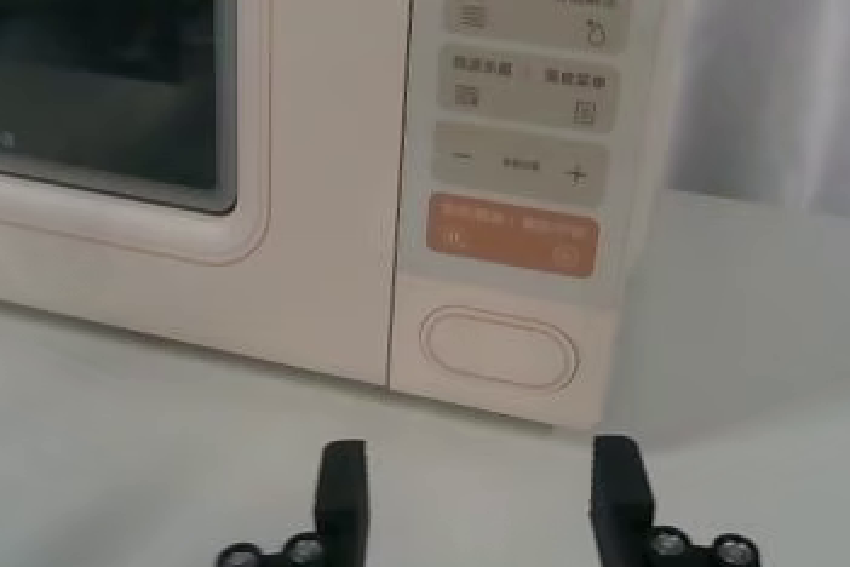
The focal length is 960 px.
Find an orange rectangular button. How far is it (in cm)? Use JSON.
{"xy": [497, 233], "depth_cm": 33.1}
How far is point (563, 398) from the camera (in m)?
0.349
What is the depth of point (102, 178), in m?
0.374
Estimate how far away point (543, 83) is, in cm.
30.8
